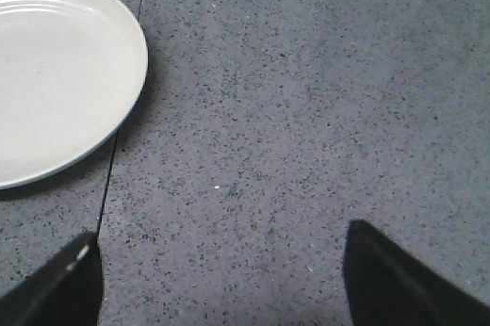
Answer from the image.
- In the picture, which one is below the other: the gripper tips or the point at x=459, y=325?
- The point at x=459, y=325 appears below the gripper tips in the picture.
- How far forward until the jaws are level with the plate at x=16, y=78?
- 0.245 metres or so.
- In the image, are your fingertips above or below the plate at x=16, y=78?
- The fingertips appear below the plate at x=16, y=78 in the image.
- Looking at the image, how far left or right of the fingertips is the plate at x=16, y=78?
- About 0.157 metres left.
